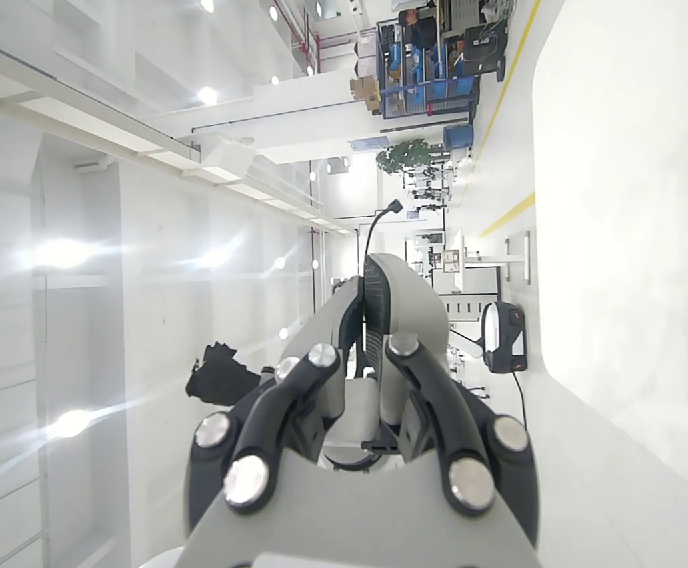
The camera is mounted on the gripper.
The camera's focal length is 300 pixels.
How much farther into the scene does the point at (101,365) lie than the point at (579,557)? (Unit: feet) 8.0
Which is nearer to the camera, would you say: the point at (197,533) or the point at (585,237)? point at (197,533)
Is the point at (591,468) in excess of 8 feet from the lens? Nope
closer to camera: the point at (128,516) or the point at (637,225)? point at (637,225)
